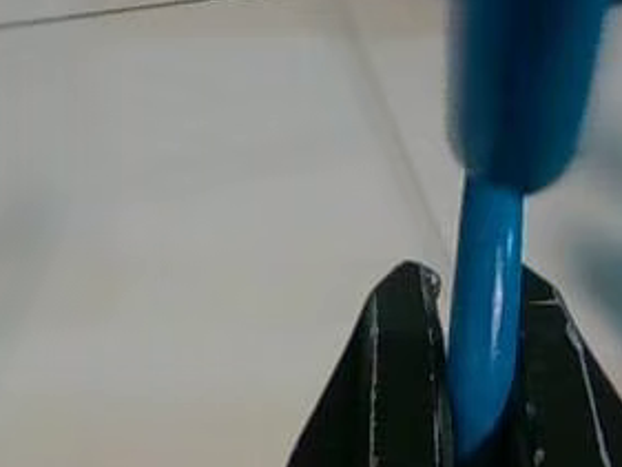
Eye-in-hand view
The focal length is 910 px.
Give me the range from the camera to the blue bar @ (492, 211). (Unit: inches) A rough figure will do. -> 3in
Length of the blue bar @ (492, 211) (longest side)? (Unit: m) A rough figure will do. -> 0.02m
